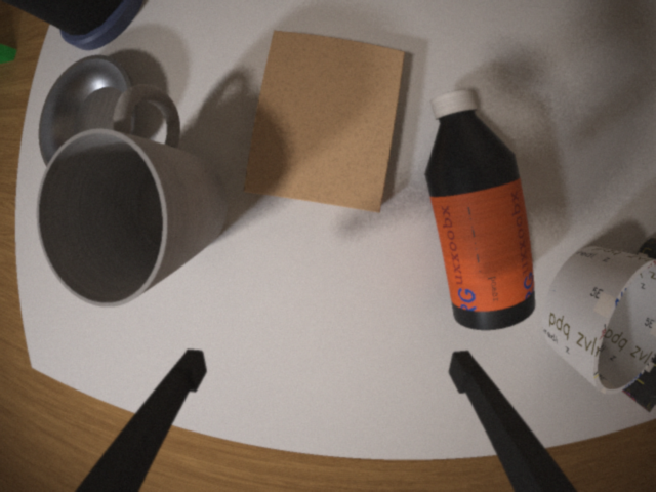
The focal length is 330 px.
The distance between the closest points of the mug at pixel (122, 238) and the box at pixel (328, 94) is 17 mm.
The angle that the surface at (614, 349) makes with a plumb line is 3°.
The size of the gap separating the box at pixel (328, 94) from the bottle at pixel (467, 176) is 21 mm.
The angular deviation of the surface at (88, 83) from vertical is 44°.
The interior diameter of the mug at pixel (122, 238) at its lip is 81 mm.
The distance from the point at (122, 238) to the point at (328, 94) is 174 mm.
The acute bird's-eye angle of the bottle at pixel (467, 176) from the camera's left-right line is 74°.
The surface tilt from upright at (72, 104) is 46°.
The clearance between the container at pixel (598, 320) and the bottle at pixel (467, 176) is 50 mm.
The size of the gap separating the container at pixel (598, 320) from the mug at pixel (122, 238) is 282 mm.
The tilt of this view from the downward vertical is 11°.
